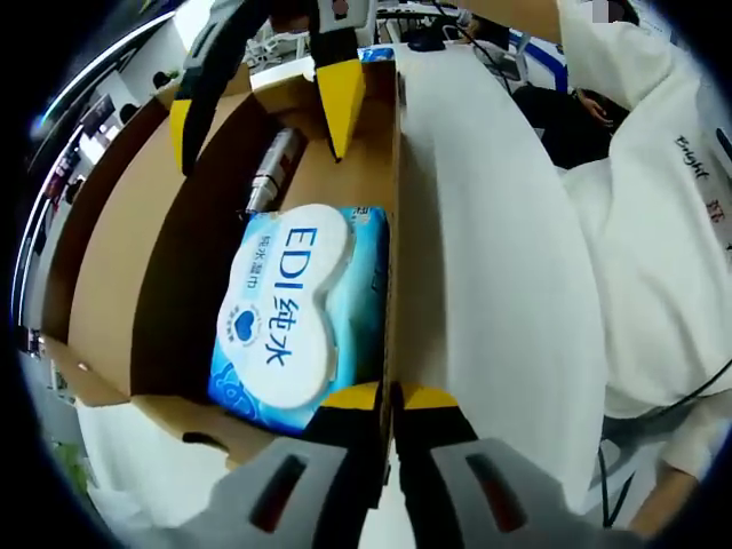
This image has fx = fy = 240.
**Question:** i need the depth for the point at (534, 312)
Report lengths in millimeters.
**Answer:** Somewhere near 157 mm.

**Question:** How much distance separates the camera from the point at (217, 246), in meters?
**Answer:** Estimated at 0.176 m.

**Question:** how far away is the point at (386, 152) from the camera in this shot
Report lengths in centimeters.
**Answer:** Somewhere near 22.3 cm.

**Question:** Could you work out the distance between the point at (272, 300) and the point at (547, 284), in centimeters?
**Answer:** About 19.5 cm, straight-line.

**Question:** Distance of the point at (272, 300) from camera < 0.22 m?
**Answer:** yep

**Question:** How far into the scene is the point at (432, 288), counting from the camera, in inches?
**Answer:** 6.8 in or so.

